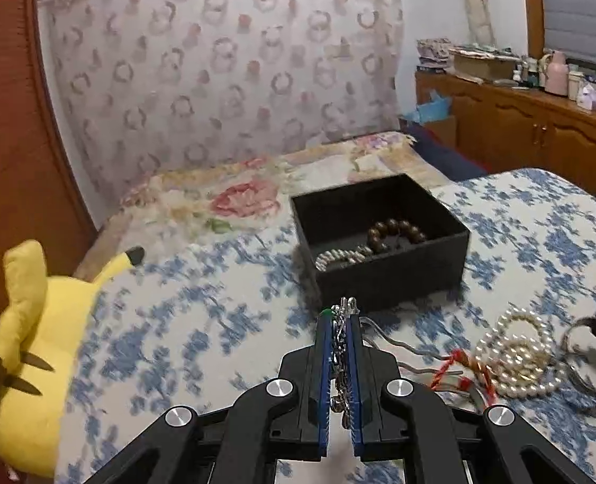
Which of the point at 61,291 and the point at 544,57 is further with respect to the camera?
the point at 544,57

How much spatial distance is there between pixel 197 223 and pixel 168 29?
140.5 cm

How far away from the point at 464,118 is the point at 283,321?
189.2 centimetres

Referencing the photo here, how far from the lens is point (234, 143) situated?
2.033 m

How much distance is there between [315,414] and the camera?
7.0 cm

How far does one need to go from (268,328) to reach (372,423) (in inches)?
8.14

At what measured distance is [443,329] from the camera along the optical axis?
0.227m

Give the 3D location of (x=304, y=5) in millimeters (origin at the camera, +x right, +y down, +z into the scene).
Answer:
(-9, -1479, 1652)

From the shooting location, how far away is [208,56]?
1710 millimetres

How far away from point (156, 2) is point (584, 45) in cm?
247.2

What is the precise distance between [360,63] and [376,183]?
6.412 ft

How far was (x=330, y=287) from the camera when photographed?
9.13 inches

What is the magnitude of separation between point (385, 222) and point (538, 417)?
244mm

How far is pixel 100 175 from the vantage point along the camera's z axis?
1894 mm

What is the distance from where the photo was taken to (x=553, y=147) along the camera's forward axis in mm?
1089

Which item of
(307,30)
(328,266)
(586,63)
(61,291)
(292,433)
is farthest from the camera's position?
(307,30)

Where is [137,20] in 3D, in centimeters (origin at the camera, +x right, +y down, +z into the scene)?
(-103.1, -132.6, 146.9)

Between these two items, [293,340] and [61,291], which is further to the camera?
[61,291]

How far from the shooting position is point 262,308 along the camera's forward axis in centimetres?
28.4

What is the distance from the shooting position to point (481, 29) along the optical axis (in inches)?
60.59

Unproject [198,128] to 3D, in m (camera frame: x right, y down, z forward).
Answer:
(-0.647, -0.714, 1.928)

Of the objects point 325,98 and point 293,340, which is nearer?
point 293,340

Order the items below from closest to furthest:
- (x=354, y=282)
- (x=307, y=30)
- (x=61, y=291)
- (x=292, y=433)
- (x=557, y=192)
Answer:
(x=292, y=433) → (x=354, y=282) → (x=557, y=192) → (x=61, y=291) → (x=307, y=30)
